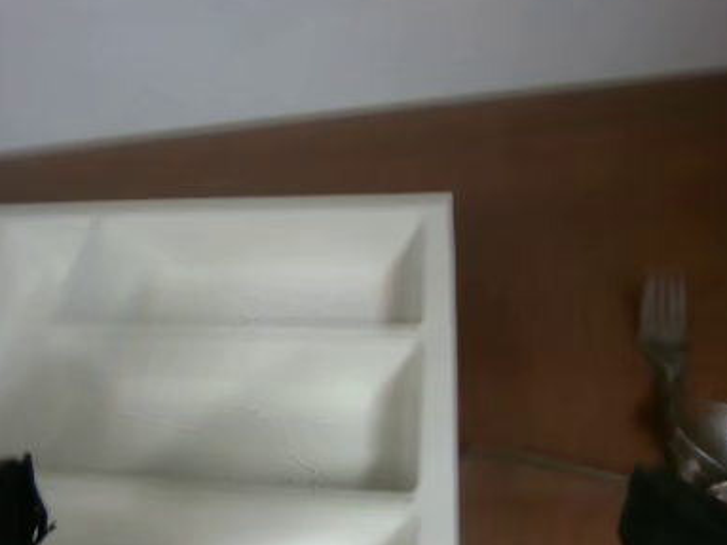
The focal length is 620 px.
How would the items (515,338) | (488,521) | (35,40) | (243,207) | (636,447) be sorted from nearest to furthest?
1. (488,521)
2. (636,447)
3. (515,338)
4. (243,207)
5. (35,40)

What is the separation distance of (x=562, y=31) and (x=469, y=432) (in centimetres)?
39.9

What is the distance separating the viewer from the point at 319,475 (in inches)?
13.47

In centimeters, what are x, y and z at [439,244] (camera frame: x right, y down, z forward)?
(4.7, -1.8, 39.3)

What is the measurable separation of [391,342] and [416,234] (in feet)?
0.31

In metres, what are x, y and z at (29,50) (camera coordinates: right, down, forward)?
(-0.315, -0.210, 0.556)

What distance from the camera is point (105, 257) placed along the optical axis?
1.462 ft

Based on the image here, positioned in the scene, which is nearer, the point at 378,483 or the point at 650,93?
the point at 378,483

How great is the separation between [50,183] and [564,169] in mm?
467

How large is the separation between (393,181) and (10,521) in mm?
460

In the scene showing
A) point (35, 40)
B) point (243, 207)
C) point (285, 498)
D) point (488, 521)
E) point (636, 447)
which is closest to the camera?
point (285, 498)

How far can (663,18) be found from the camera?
570mm

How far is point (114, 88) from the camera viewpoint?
589 mm

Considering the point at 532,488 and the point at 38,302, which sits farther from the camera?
the point at 38,302

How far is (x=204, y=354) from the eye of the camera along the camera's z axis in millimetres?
382

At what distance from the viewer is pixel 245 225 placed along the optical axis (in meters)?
0.45

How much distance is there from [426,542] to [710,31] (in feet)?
1.79

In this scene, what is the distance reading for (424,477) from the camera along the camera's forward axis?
0.29 meters

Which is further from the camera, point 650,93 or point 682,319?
point 650,93

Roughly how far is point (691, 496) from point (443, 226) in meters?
0.33

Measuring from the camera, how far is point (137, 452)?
0.36m

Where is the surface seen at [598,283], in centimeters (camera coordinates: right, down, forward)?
(15.9, 0.8, 42.7)

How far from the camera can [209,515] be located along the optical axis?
311 millimetres
